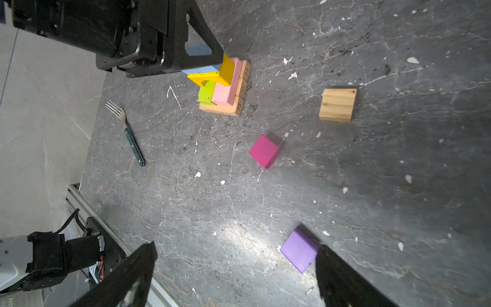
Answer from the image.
The magenta cube at (265, 151) is approximately 32 millimeters in width.
The camera depth at the purple cube at (299, 248) is 181 millimeters.
distance from the purple cube at (299, 248) to the teal handle at (135, 149) is roughly 368 millimeters
